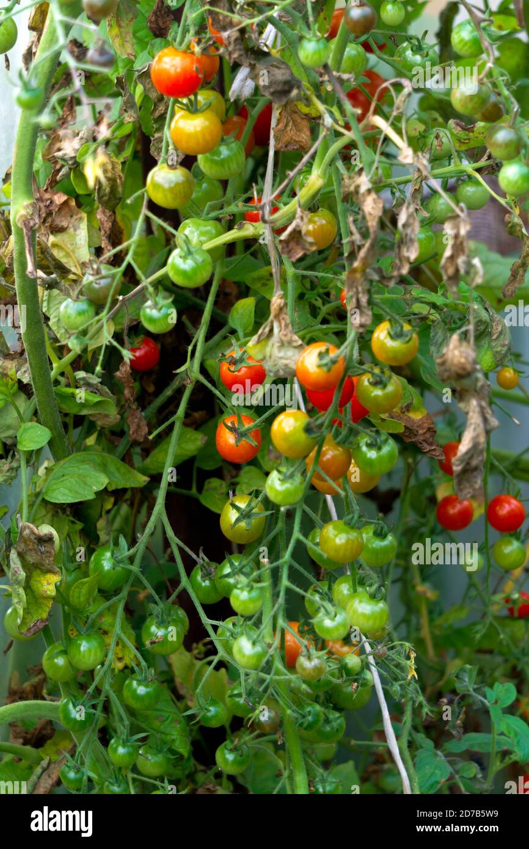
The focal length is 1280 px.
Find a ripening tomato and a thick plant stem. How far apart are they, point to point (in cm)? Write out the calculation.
Ripening tomato: pixel (176, 73), depth ~ 64.7 cm
Thick plant stem: pixel (21, 252), depth ~ 72.5 cm
Gap across the image ~ 12.3 cm
Depth gap = 72.5 - 64.7 = 7.8 cm
Straight-line distance = sqrt(gap across the image**2 + depth gap**2) = sqrt(12.3**2 + 7.8**2) = 14.6 cm
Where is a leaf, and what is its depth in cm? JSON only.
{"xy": [87, 477], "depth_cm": 77.2}
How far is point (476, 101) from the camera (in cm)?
63.2
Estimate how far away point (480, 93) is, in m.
0.630
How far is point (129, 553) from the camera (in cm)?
72.7
